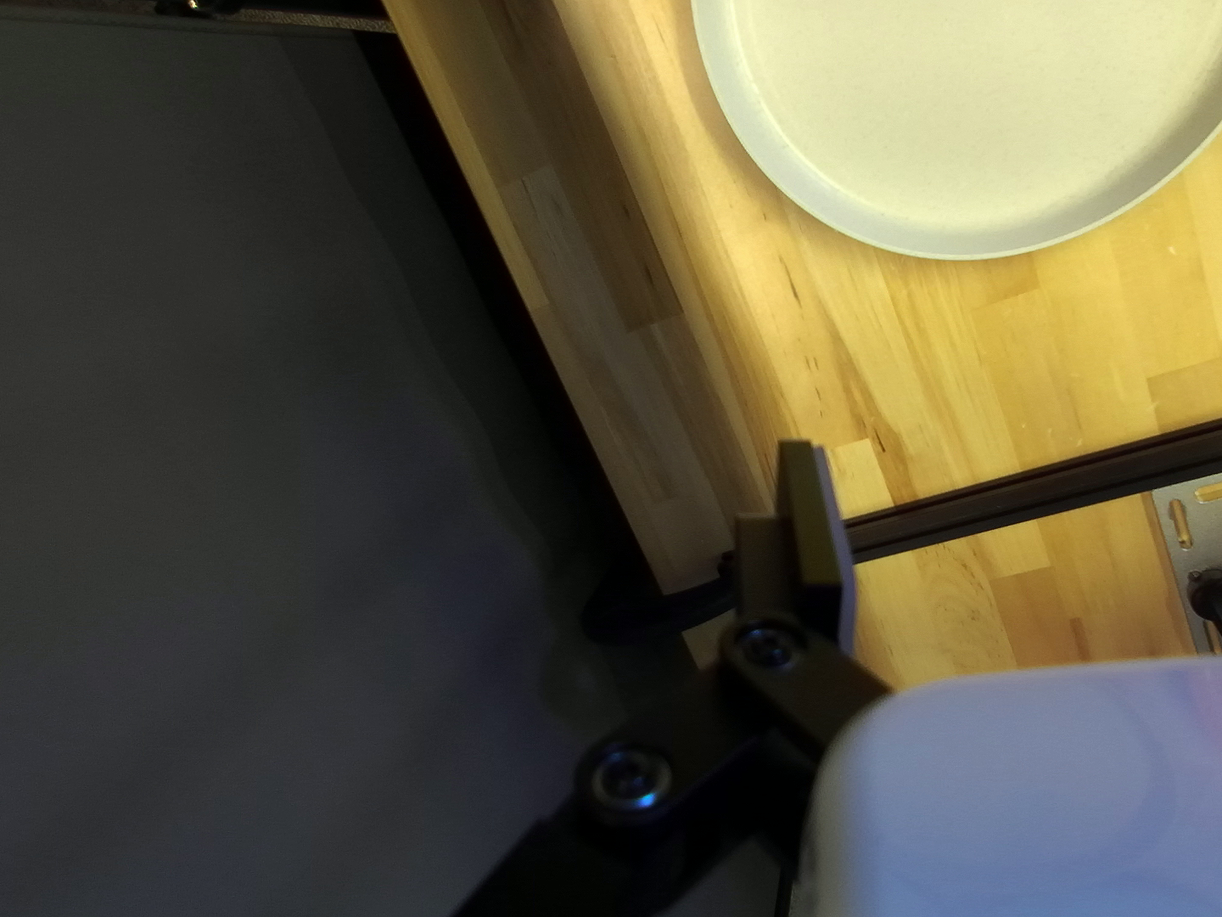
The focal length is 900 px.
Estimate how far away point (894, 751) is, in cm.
7.2
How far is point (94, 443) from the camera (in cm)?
36.2
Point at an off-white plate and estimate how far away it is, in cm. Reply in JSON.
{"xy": [965, 126], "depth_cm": 41.7}
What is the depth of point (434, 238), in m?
0.640
